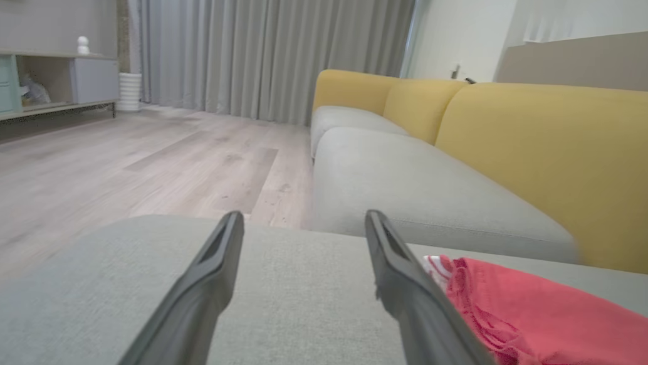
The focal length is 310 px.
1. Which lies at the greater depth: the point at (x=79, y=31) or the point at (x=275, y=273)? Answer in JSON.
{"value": "point at (x=79, y=31)"}
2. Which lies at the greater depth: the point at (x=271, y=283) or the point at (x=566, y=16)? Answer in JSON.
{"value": "point at (x=566, y=16)"}
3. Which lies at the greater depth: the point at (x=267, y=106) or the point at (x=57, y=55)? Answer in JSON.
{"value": "point at (x=267, y=106)"}
